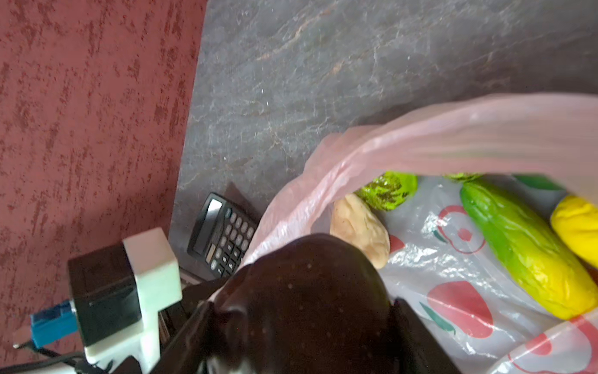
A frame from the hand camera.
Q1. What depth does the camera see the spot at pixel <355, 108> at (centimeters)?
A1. 40.1 centimeters, roughly.

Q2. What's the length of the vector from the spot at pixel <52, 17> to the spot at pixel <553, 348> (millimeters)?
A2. 808 millimeters

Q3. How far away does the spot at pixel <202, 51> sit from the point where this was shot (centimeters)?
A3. Its depth is about 65.3 centimeters.

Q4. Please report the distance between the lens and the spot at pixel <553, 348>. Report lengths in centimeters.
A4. Roughly 24.7 centimeters from the viewpoint.

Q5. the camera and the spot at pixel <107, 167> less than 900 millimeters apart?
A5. yes

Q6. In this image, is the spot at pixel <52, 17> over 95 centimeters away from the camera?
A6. no

